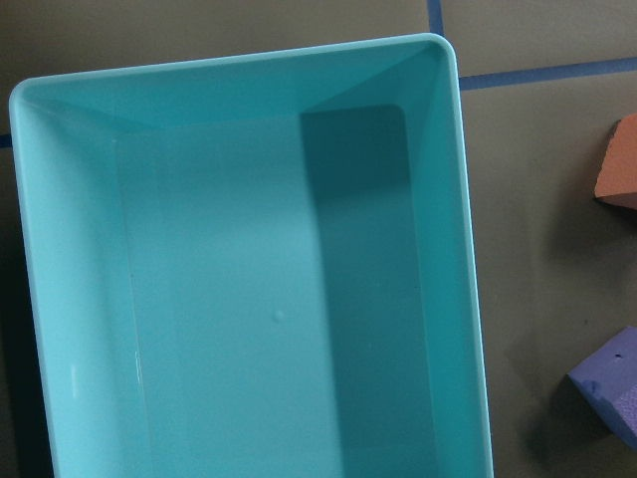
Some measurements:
Q1. What's the camera depth reading for point <83, 208>? A rough figure will do.
A1. 31 cm

Q2. Say the depth of point <273, 119>. A rough figure will do.
A2. 35 cm

Q3. camera to point <269, 124> distance pls
A rough figure will do.
A3. 35 cm

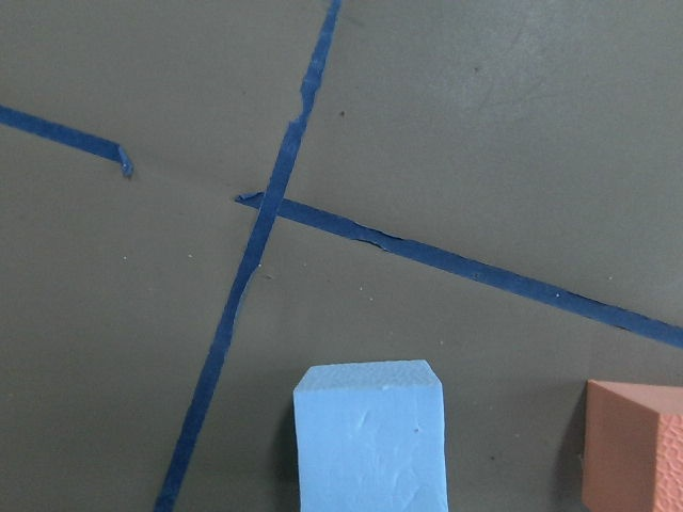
Q4. What's the camera depth reading for point <332, 360>? A rough figure will do.
A4. 25 cm

Q5. Say the depth of point <142, 297>. A rough figure will do.
A5. 26 cm

Q6. camera to point <46, 313> distance pls
A rough figure will do.
A6. 26 cm

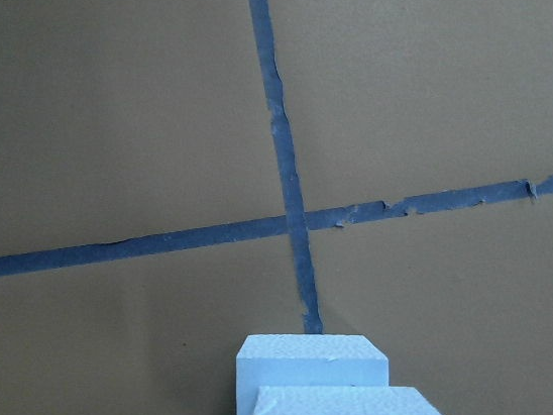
Q7. What's the camera depth reading for point <42, 10>? A rough figure will do.
A7. 26 cm

Q8. Say the depth of point <267, 317>. A rough figure will do.
A8. 24 cm

Q9. camera to point <492, 317> distance pls
A rough figure will do.
A9. 24 cm

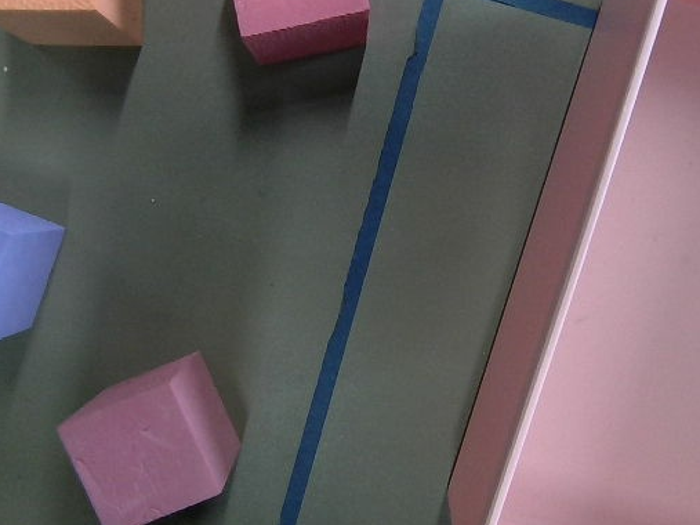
Q10. What's the camera depth reading for point <564, 290>? A rough figure will do.
A10. 26 cm

Q11. Say the depth of point <351, 390>. A rough figure will do.
A11. 36 cm

Q12. camera to point <421, 394> distance pls
A rough figure will do.
A12. 36 cm

